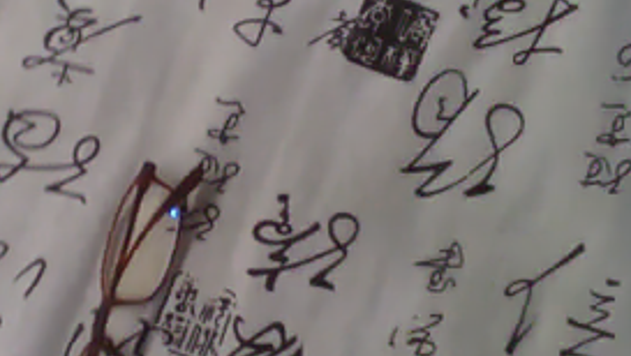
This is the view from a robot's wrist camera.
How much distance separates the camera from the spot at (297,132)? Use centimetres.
40 centimetres
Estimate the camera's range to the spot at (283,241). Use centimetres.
40 centimetres
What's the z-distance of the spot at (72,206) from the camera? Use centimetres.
39 centimetres
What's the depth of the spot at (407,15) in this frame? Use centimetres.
41 centimetres
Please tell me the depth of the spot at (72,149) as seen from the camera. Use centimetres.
39 centimetres
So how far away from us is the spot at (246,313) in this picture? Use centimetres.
40 centimetres
